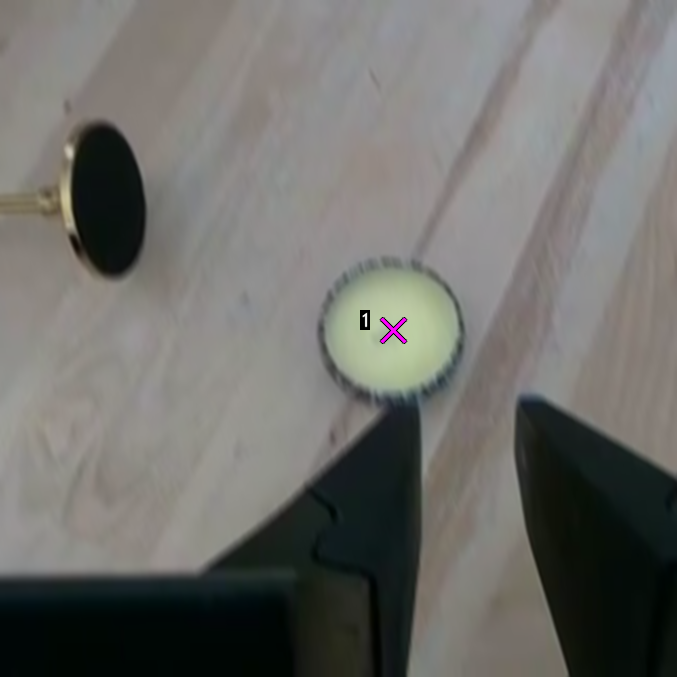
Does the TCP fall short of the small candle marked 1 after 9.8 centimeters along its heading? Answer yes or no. yes
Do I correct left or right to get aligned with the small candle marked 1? left
